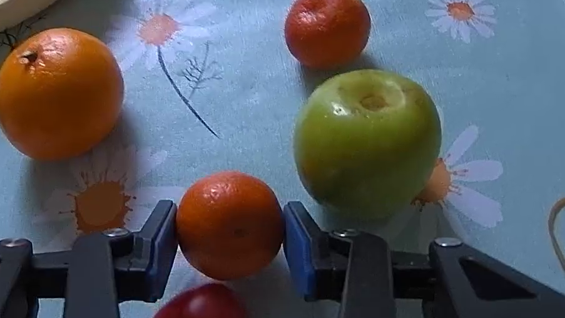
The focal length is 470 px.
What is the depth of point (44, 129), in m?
0.181
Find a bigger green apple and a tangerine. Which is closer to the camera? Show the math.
Bigger green apple: pixel (366, 143), depth ~ 13.9 cm
Tangerine: pixel (325, 24), depth ~ 19.3 cm
Depths: 13.9 < 19.3
Closer to the camera: bigger green apple
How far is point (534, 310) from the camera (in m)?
0.057
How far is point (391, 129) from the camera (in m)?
0.138
